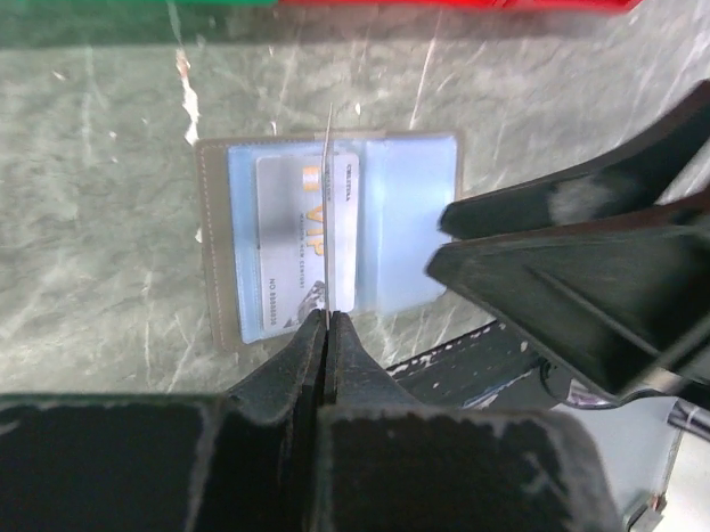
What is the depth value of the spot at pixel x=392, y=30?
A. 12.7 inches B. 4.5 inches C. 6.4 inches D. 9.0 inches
D. 9.0 inches
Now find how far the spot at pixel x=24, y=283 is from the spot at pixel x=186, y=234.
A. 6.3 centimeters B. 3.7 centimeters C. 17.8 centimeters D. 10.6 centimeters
A. 6.3 centimeters
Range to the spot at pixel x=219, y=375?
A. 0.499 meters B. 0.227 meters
B. 0.227 meters
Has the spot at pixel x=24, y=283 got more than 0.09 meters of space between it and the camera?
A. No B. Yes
B. Yes
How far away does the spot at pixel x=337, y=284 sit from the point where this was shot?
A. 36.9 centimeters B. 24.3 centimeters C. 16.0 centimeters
B. 24.3 centimeters
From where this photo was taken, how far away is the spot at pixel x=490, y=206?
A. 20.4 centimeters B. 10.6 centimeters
A. 20.4 centimeters
